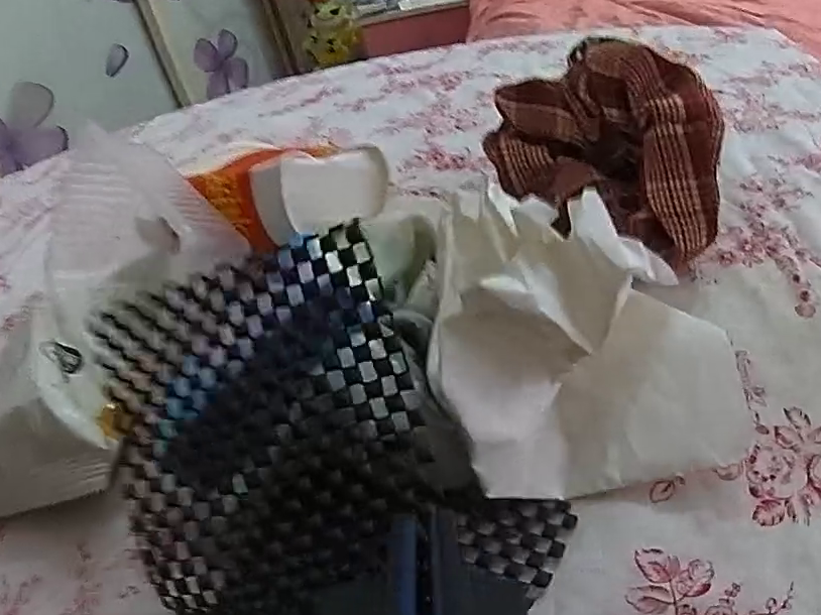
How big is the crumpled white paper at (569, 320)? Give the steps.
Physical size ≈ 7.6 cm
Edge pixels: (539, 202), (614, 491)
Size in the image = √((614 - 539)² + (491 - 202)²) = 299 px
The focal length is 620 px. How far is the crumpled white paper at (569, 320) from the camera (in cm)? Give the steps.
Distance from the camera = focal length · physical size / size in the image = 620 · 7.6 / 299 = 15.8 cm
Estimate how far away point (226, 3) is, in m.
1.840
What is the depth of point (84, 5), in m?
1.203
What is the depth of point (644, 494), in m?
0.150
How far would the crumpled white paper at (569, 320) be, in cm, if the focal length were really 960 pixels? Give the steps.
Distance from the camera = focal length · physical size / size in the image = 960 · 7.6 / 299 = 24.4 cm
